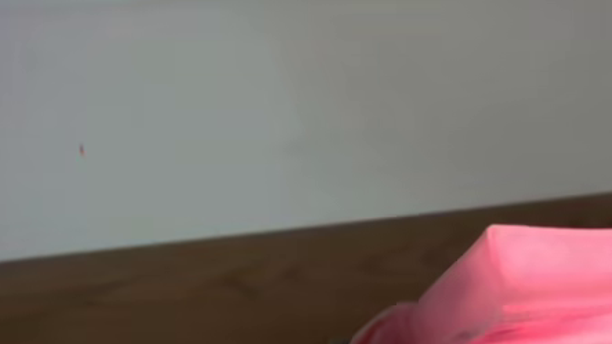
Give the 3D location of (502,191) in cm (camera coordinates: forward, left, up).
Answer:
(71.3, -32.6, -3.2)

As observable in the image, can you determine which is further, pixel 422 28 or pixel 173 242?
pixel 173 242

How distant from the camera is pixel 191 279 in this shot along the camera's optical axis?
637 millimetres

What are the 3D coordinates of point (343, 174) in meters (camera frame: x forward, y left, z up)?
(0.673, -0.058, -0.005)

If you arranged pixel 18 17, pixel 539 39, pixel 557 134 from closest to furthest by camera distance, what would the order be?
pixel 18 17, pixel 539 39, pixel 557 134

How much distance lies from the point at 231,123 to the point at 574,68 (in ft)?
1.605

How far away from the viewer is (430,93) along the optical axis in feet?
2.026

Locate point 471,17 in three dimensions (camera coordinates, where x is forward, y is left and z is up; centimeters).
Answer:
(57.0, -21.4, 19.9)

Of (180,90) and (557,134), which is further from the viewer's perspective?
(557,134)

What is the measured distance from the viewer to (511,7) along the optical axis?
0.567 meters

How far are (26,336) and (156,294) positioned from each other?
5.98 inches

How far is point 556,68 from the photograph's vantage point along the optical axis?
61.1 centimetres

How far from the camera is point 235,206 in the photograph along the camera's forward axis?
68.6 centimetres

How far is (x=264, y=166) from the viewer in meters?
0.655

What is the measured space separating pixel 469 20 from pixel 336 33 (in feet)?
0.569

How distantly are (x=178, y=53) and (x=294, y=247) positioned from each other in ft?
1.015

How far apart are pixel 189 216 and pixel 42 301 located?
21.6cm

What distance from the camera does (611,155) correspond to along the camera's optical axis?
0.694m

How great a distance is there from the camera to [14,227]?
67.3cm

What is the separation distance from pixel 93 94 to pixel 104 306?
271 millimetres

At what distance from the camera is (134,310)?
59.6 cm

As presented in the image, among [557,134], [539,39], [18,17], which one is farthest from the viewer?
[557,134]
